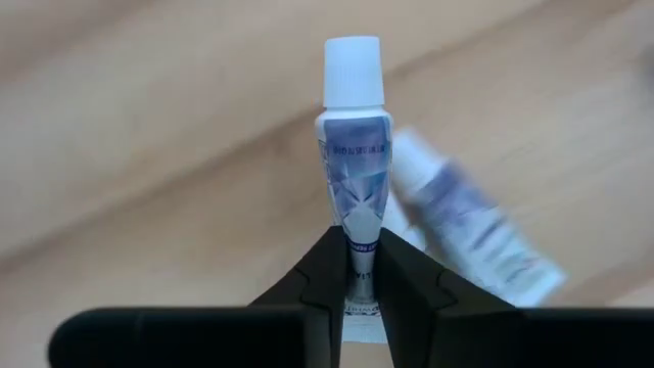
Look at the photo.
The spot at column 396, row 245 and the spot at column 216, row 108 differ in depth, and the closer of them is the spot at column 396, row 245.
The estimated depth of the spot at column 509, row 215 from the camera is 0.148 m.
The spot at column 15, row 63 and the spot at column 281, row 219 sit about 0.124 m from each other.
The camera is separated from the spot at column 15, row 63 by 0.133 m.
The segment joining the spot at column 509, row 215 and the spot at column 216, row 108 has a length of 0.137 m.
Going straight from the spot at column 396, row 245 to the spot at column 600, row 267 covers 0.127 m.
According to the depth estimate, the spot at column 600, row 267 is 0.152 m from the camera.
